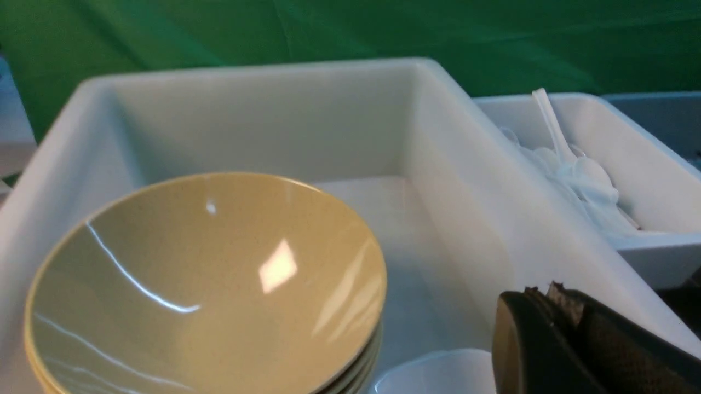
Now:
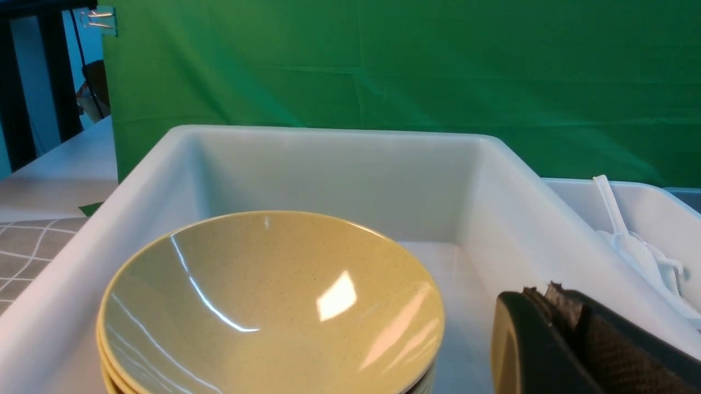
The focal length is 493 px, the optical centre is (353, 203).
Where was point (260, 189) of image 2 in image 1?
[191, 141]
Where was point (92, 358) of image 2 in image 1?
[26, 365]
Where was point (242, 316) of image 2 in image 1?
[184, 293]
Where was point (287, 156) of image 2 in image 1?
[214, 103]
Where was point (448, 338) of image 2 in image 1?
[398, 276]
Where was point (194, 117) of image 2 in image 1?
[103, 67]
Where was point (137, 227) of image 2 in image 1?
[53, 212]
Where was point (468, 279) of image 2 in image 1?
[415, 212]
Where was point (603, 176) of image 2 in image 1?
[542, 89]
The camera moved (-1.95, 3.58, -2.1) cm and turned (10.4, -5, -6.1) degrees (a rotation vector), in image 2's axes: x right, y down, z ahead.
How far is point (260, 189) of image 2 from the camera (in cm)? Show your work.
In image 1: (191, 141)
Lens distortion: small
Without the rotation = (191, 141) rotated by (-10.4, 5, 6.1) degrees = (241, 217)
Shift in y = 217 - 189 = 28 px
Pixels from centre = 217 - 203 = 14 px
Depth = (focal length * move down - pixels from centre * move ahead) / shift = (493 * 3.58 - 14 * (-2.1)) / 28 = (1764.94 - (-29.4)) / 28 = 1794.34 / 28 = 64.1 cm
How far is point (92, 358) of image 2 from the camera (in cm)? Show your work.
In image 1: (26, 365)
Lens distortion: small
Without the rotation = (26, 365) rotated by (-10.4, 5, 6.1) degrees = (44, 424)
Shift in y = 424 - 358 = 66 px
Pixels from centre = 424 - 203 = 221 px
Depth = (focal length * move down - pixels from centre * move ahead) / shift = (493 * 3.58 - 221 * (-2.1)) / 66 = (1764.94 - (-464.1)) / 66 = 2229.04 / 66 = 33.8 cm
